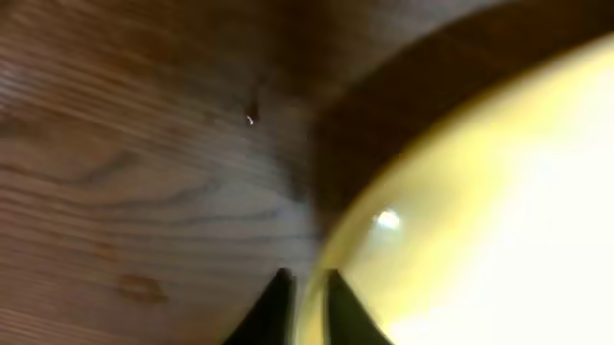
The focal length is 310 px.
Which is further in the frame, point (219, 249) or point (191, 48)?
point (219, 249)

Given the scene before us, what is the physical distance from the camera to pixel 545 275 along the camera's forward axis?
0.119m

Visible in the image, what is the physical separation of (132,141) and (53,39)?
0.034 m

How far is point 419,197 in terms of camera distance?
10.4 centimetres

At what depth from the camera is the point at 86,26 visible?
0.085 meters

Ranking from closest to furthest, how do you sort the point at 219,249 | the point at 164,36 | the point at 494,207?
the point at 164,36 → the point at 494,207 → the point at 219,249

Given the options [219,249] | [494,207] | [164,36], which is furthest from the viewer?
[219,249]

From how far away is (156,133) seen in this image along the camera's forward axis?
10.1 centimetres

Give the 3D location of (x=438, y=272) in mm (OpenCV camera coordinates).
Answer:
(50, 38, 118)

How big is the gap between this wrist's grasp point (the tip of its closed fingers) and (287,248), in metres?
0.030

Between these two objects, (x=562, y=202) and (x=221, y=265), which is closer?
(x=562, y=202)

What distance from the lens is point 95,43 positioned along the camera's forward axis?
87 millimetres

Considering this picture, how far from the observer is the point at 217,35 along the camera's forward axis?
3.31 inches

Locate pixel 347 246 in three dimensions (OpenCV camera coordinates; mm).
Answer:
(14, 27, 113)

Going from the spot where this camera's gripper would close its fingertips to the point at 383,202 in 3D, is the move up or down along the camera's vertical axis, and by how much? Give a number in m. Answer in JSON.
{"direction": "up", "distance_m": 0.024}

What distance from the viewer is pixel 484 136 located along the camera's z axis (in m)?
0.094

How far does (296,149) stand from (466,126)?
5.2cm

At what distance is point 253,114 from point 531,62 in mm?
78

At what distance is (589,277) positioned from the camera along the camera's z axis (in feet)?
0.393

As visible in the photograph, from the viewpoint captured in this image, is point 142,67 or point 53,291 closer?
point 142,67

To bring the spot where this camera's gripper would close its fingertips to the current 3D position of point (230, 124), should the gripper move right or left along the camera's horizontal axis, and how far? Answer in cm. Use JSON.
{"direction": "left", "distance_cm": 2.3}

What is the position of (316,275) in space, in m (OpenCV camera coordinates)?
(0.003, 0.043, 0.131)

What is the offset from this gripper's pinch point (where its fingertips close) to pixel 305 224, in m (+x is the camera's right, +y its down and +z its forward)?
(0.000, -0.015, 0.022)

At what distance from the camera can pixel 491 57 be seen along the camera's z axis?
83 mm

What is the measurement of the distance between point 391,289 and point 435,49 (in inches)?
3.39

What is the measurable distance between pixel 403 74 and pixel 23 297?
0.202 metres

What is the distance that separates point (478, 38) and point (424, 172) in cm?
4.0
